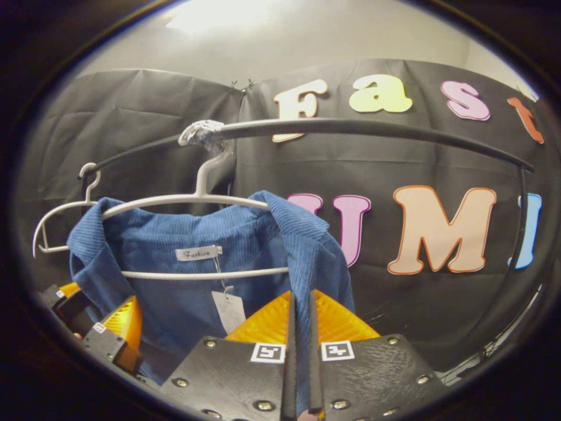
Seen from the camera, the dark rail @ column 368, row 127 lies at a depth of 0.15 m.
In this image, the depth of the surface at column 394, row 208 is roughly 0.49 m.
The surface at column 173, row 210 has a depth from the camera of 0.73 m.
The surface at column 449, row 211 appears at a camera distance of 0.37 m.
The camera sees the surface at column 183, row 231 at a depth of 0.20 m.
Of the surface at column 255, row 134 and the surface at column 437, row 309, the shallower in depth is the surface at column 255, row 134.
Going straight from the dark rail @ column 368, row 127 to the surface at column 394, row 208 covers 0.44 m.
